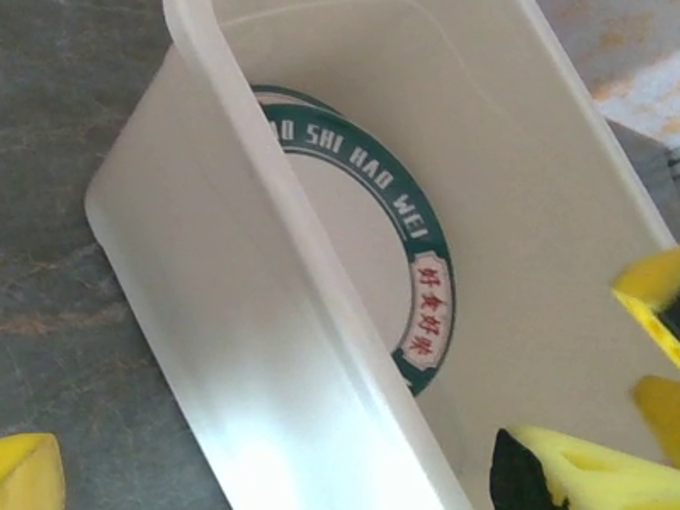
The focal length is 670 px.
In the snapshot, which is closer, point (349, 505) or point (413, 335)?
point (349, 505)

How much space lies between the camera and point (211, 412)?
32.5 cm

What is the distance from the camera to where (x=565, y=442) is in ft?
0.292

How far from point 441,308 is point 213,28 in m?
0.257

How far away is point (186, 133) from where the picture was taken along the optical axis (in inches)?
9.94

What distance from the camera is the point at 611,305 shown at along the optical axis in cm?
39.0

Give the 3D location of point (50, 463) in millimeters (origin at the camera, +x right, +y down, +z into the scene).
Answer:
(-39, 28, 87)

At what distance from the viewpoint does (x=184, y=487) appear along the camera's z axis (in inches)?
13.62

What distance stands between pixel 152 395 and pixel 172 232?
0.349 feet

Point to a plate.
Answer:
[388, 249]

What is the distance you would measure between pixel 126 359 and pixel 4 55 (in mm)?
185

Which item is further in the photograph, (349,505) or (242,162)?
(349,505)

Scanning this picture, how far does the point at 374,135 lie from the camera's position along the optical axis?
0.447 metres

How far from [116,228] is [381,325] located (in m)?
0.164

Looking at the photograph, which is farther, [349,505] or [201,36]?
[349,505]

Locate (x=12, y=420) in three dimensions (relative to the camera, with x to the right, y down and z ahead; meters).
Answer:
(-0.153, 0.078, 0.303)

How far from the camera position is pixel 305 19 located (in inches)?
13.18

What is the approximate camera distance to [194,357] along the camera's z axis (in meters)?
0.317
